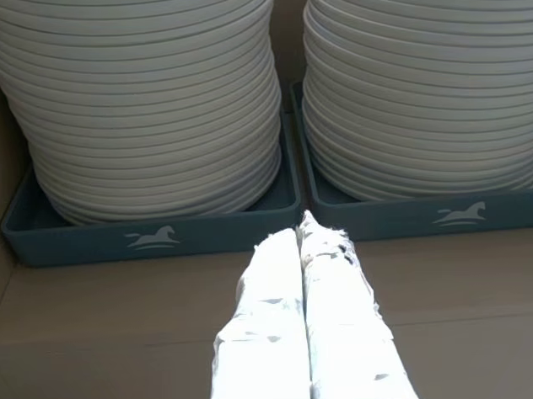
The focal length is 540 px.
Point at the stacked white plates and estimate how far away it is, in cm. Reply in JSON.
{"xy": [153, 94], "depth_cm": 37.8}
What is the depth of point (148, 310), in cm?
41.4
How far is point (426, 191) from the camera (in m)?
0.430
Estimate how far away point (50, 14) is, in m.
0.341
